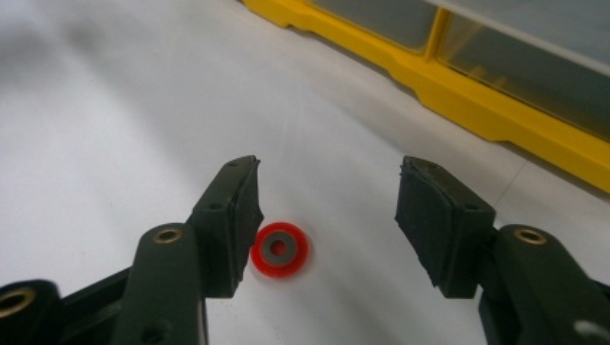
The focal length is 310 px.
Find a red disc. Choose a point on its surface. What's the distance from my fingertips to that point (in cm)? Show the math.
Where the fingertips would meet: pixel (329, 190), depth: about 11.2 cm
Red disc: pixel (281, 247), depth: about 15.8 cm
Ahead = object depth - fingertip depth = 15.8 - 11.2 = 4.6 cm
Right of the fingertips: about -2.1 cm
Down from the fingertips: about 3.2 cm
Straight-line distance = sqrt(ahead^2 + right^2 + down^2) = sqrt(4.6^2 + (-2.1)^2 + 3.2^2) = 6.0 cm
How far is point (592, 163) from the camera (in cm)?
15.4
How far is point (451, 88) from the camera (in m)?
0.187
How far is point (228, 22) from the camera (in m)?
0.284
